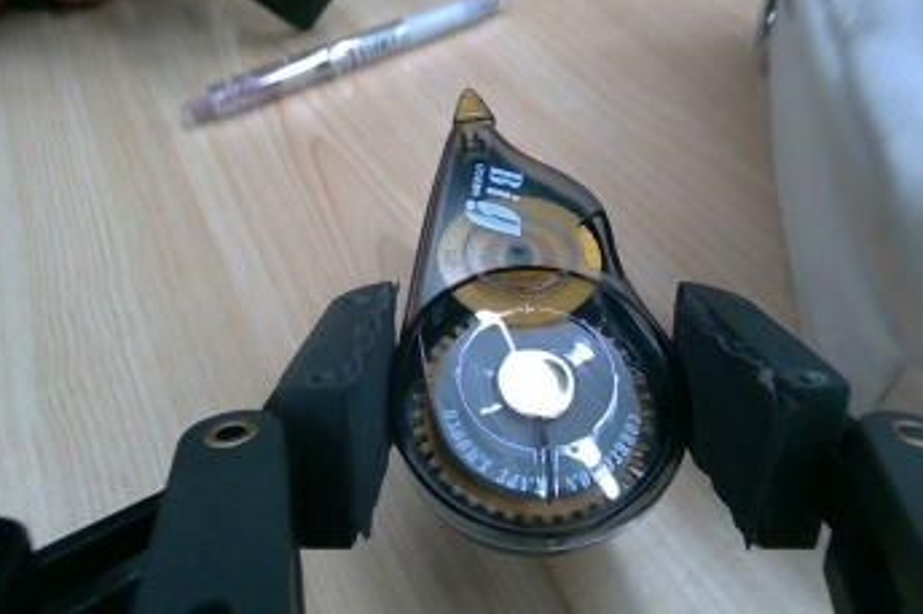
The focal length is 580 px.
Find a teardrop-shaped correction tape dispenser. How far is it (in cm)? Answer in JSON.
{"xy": [524, 360], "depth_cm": 8.9}
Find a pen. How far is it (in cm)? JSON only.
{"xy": [350, 54], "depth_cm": 23.6}
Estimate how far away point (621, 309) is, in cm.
9.4
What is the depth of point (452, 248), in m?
0.104
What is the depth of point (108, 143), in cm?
21.7
